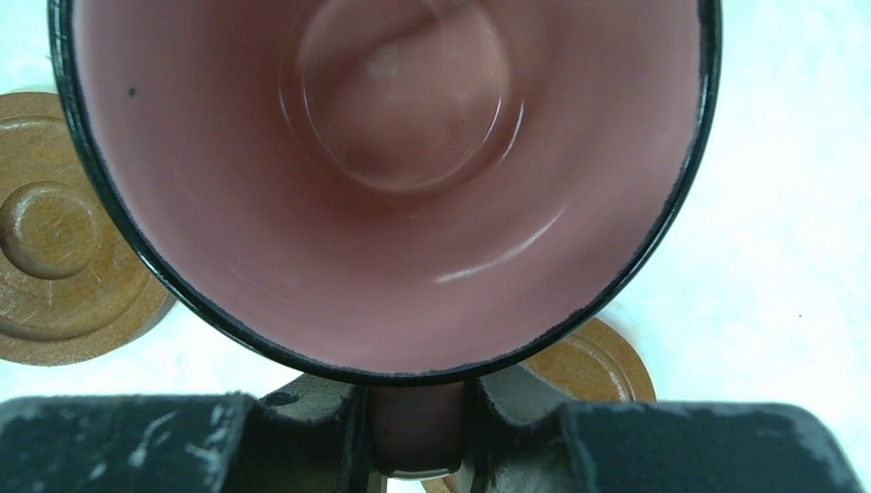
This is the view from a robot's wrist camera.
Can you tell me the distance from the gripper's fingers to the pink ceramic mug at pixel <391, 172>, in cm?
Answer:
4.7
